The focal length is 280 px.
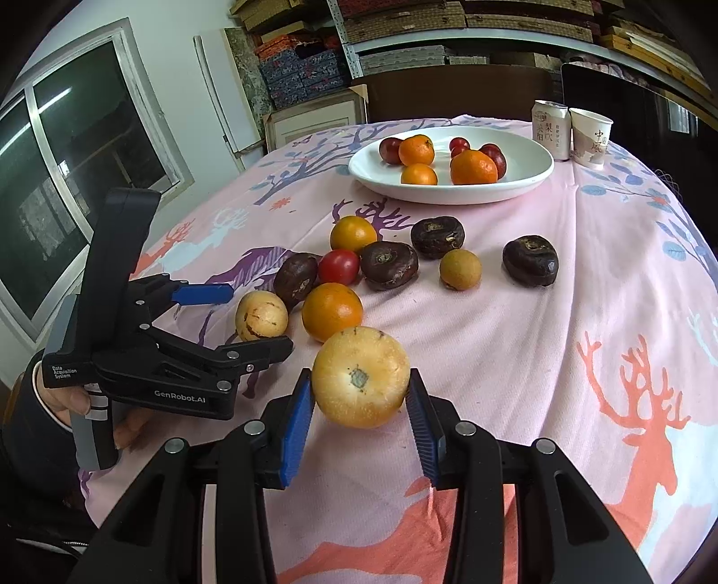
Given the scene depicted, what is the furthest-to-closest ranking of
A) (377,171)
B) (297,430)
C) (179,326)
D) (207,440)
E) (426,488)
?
(377,171)
(179,326)
(207,440)
(426,488)
(297,430)

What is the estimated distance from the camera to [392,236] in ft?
0.788

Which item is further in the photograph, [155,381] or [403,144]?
[403,144]

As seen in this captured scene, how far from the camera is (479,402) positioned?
0.412ft

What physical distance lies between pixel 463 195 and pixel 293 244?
172mm

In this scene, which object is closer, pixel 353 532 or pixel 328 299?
pixel 353 532

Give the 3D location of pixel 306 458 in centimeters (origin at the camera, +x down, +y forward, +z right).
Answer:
(7.9, 12.7, -2.8)

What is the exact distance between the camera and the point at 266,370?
17.5 cm

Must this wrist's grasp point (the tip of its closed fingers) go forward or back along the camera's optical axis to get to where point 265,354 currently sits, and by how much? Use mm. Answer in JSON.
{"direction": "forward", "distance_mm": 27}

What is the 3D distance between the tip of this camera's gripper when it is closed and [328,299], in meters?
0.055

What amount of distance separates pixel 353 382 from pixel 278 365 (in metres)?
0.091

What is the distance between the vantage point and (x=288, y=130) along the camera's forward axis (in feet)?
4.061

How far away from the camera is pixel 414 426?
0.307 feet

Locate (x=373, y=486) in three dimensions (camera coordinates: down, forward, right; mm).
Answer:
(85, 111, 6)

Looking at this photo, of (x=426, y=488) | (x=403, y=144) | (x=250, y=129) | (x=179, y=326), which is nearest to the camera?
(x=426, y=488)

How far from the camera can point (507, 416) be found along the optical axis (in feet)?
0.382

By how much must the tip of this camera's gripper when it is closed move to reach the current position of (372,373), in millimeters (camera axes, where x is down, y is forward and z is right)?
(-11, -26, 3)

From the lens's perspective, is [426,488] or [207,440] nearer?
[426,488]

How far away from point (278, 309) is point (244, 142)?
5.131ft

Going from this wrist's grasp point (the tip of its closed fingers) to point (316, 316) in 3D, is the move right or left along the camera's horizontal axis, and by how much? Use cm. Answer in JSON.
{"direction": "left", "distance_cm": 2.7}

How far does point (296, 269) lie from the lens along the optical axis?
188mm

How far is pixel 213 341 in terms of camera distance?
20.8cm

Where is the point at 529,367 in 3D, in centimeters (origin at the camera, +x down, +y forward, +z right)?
(3.4, 12.9, 9.3)

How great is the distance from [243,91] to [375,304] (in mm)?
1659

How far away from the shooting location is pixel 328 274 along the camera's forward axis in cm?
19.8

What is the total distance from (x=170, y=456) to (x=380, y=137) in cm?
59.6

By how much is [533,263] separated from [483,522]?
16.6cm
